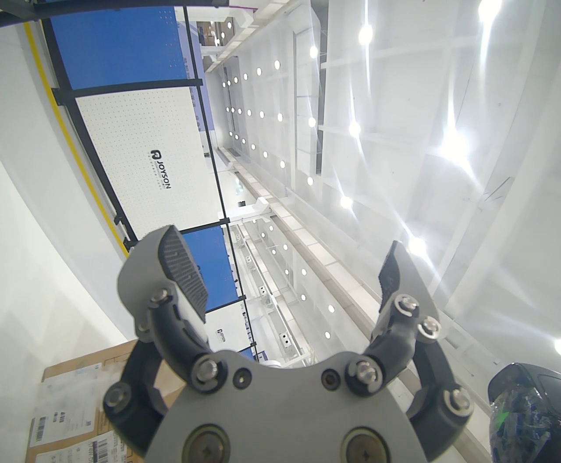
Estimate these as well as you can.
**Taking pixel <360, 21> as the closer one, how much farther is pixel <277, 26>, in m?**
The depth gap between pixel <360, 21> and the farther pixel <277, 26> is 1.54m.

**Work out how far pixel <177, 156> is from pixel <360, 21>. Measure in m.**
The straight-line distance between pixel <177, 156> and pixel <360, 21> is 4.09m.

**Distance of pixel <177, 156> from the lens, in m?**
The distance from the camera to pixel <177, 156> comes out to 2.05m.

